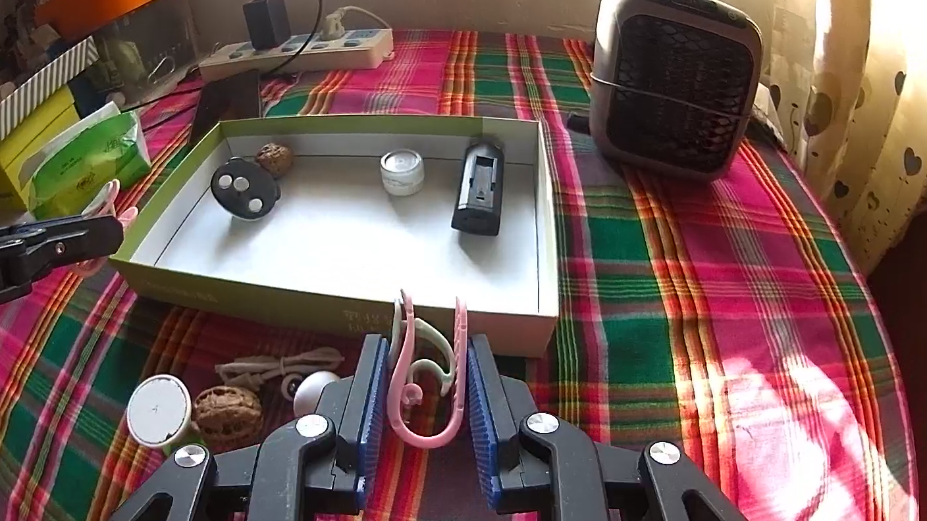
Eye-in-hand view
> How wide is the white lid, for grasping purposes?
0.027 m.
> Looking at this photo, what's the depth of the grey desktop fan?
0.201 m.
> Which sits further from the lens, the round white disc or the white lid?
The white lid.
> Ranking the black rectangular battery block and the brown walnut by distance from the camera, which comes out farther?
The brown walnut.
